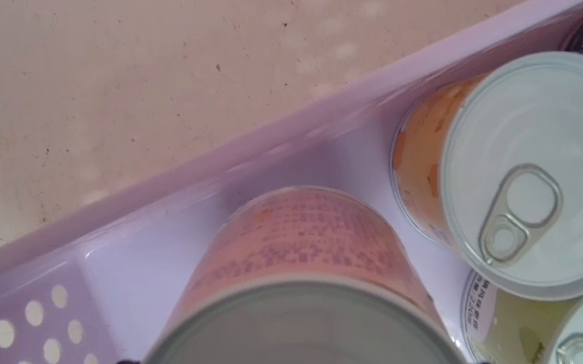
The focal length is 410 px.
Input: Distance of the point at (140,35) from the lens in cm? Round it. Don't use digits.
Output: Eighteen centimetres
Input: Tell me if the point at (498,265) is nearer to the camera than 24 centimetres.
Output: Yes
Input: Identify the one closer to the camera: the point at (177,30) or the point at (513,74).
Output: The point at (513,74)
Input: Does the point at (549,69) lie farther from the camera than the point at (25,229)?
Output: No
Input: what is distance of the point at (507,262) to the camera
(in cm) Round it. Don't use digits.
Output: Thirteen centimetres
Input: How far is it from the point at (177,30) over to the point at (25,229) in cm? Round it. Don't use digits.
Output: Eleven centimetres
